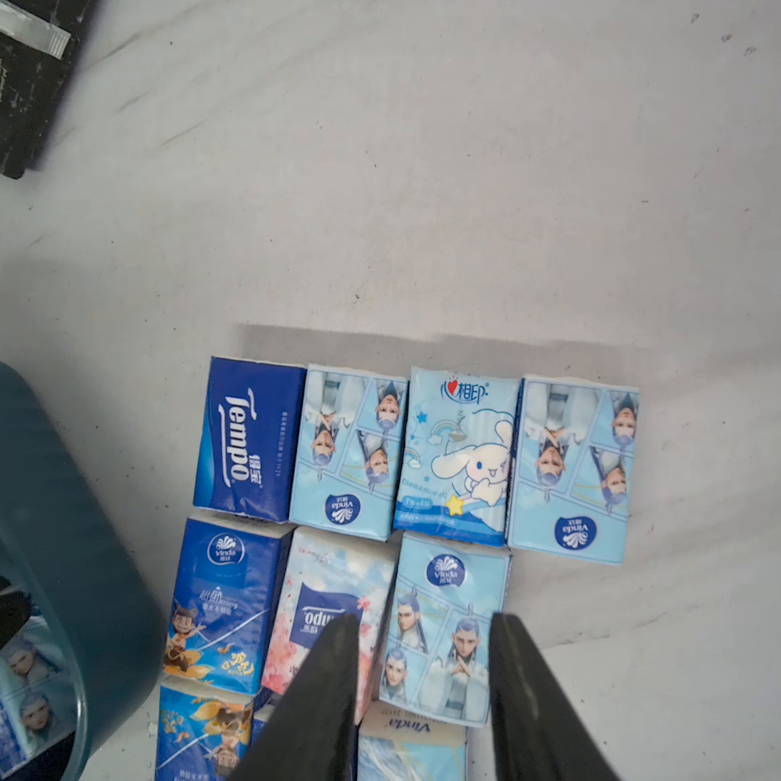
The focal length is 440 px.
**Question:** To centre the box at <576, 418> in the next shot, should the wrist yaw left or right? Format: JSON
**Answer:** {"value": "right"}

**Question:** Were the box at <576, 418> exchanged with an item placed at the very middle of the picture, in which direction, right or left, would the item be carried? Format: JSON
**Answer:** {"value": "right"}

